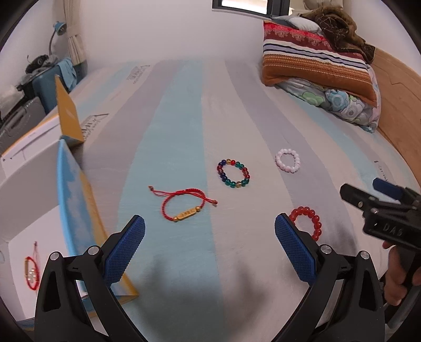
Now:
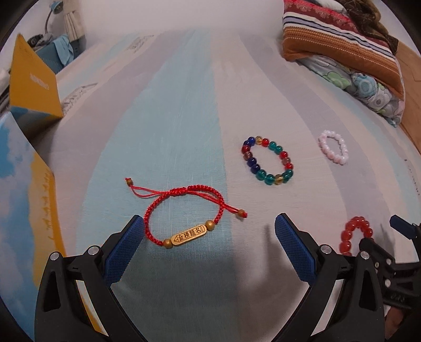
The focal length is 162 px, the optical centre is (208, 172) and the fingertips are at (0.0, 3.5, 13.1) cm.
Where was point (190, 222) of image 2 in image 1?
[187, 208]
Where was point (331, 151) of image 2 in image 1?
[282, 164]
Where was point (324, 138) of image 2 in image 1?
[279, 155]
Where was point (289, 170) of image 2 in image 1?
[247, 178]
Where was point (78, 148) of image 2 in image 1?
[108, 166]
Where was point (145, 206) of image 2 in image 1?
[162, 200]
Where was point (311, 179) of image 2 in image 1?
[263, 184]
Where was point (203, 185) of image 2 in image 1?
[194, 188]
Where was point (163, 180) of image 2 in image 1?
[171, 186]
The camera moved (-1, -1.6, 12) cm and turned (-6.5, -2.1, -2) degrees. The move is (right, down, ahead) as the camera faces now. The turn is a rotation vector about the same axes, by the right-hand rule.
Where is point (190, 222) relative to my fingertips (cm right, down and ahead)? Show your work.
Same point in image 1: (187, 208)
Lens distortion: small
Corrected for the turn = (187, 208) rotated by (6.5, 2.1, 2) degrees = (192, 188)
Parallax in y = 188 - 222 = -34 px
Pixels from centre = 188 - 172 = 16 px
Depth = (focal length * move down - pixels from centre * move ahead) / parallax = (162 * (-1.6) - 16 * 12) / (-34) = (-259.2 - 192) / (-34) = -451.2 / (-34) = 13.3 cm
Right of the camera ≈ -1.6 cm
Down from the camera ≈ 4.3 cm
From the fingertips = (right, down, depth) - fingertips = (-1.6, 4.3, 13.3) - (0.0, 3.5, 13.1) = (-1.6, 0.8, 0.2) cm
Is that point where the fingertips would close? yes
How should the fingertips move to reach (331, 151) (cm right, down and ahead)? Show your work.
Same point in image 1: (282, 164)
Lens distortion: too large to triangulate
Depth ≈ 18.4 cm
Right of the camera ≈ 17.6 cm
Down from the camera ≈ -3.1 cm
From the fingertips = (right, down, depth) - fingertips = (17.6, -3.1, 18.4) - (0.0, 3.5, 13.1) = (17.6, -6.6, 5.3) cm
Is that point where the fingertips would close? no
